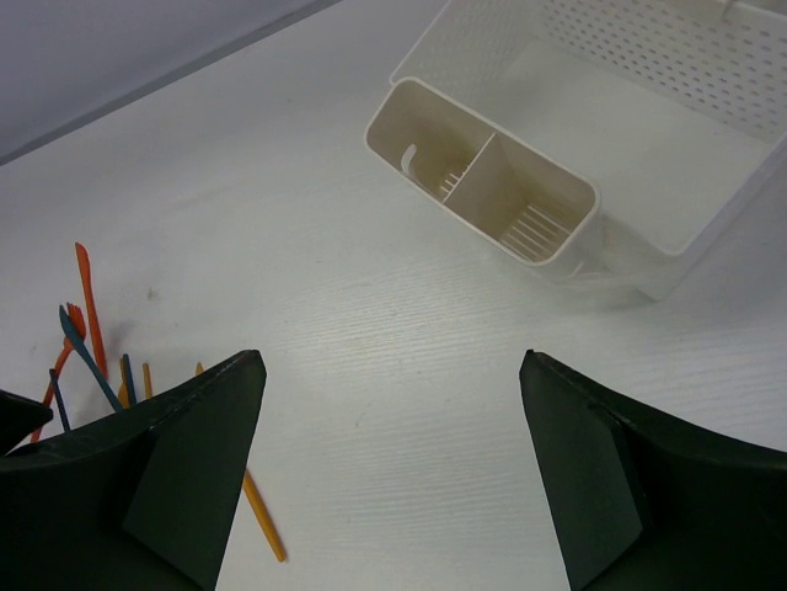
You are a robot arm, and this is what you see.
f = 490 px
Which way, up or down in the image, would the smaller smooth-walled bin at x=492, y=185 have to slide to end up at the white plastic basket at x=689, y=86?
Up
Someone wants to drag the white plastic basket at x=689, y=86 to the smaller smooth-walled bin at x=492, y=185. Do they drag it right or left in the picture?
Left
